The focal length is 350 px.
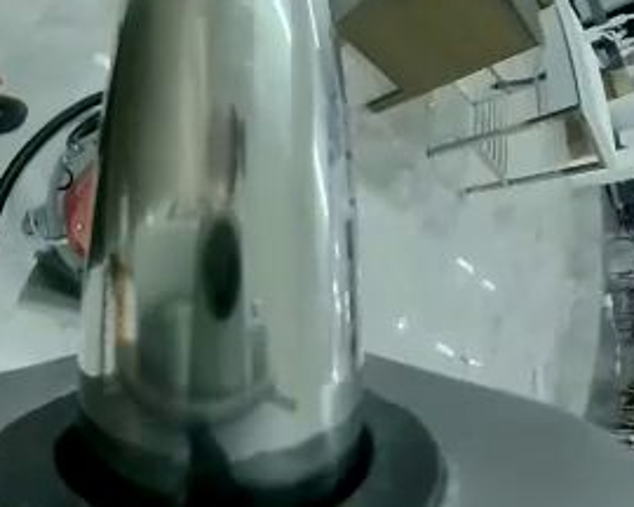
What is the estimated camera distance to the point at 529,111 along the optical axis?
294.0cm

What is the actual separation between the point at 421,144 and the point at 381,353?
3.255 ft

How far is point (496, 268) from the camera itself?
2.25 m

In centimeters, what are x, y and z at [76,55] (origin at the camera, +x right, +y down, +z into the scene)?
(-65.9, -53.7, 73.1)

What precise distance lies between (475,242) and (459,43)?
1.24 meters

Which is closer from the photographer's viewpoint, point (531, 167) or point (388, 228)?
point (388, 228)

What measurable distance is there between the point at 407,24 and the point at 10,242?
137.0 centimetres

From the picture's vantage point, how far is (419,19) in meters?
1.03

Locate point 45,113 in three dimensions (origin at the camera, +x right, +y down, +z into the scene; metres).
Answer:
(-0.699, -0.340, 0.697)

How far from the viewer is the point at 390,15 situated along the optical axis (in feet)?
3.40

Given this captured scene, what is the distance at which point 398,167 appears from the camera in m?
1.62

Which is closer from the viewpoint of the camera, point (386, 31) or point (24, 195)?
point (24, 195)

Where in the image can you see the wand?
(217,144)

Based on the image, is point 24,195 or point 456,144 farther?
point 456,144

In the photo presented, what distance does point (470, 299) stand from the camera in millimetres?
2027

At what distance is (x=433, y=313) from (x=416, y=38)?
122.2 centimetres

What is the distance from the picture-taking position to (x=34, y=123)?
680 mm

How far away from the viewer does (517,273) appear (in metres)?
2.47
